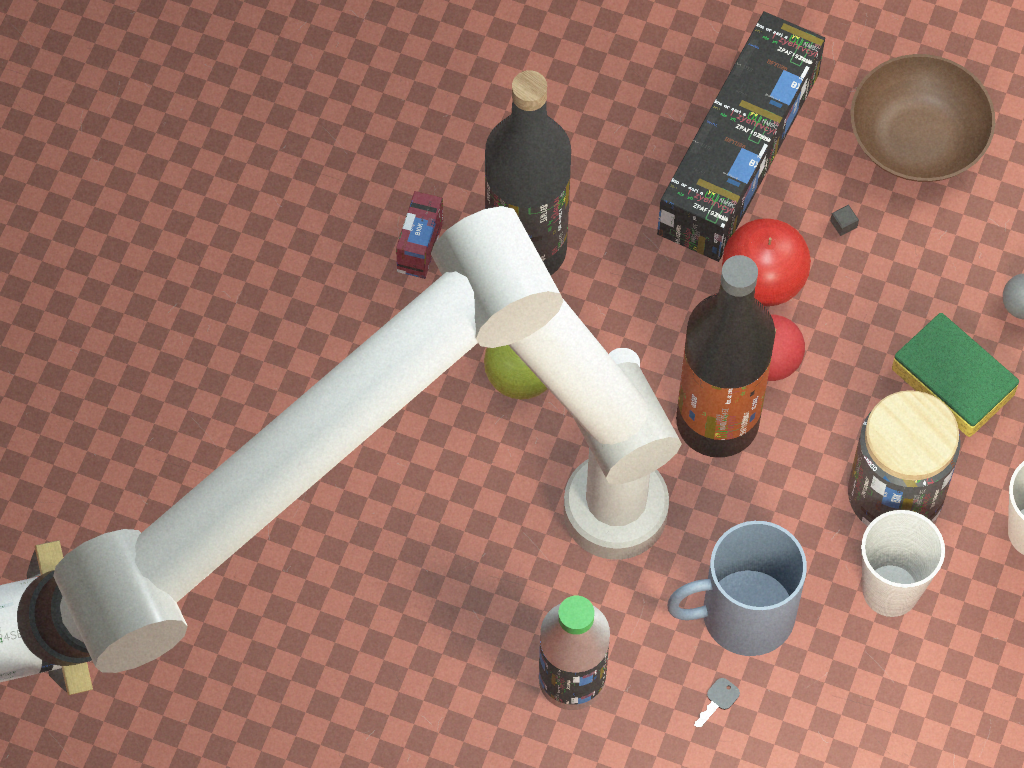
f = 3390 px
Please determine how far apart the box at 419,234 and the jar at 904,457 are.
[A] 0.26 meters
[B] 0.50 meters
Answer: B
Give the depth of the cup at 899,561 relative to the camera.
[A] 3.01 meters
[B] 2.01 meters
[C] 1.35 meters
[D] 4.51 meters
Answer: A
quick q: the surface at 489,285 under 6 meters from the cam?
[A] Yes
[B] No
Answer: A
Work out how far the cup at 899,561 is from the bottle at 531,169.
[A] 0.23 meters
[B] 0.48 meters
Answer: B
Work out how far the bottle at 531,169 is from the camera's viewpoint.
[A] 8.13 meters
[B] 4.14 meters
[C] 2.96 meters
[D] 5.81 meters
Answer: C
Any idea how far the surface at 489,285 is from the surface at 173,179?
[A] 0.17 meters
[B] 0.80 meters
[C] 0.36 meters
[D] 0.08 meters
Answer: B
